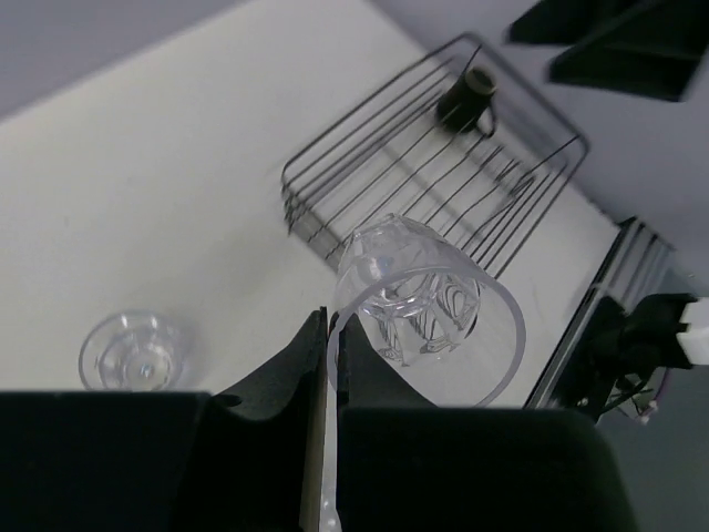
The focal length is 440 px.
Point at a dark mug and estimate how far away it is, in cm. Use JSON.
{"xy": [463, 104], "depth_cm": 62.4}
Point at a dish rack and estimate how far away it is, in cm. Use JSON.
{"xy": [483, 191], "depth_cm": 66.7}
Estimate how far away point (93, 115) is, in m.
0.527
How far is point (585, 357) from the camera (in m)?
0.608
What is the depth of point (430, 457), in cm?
3.2
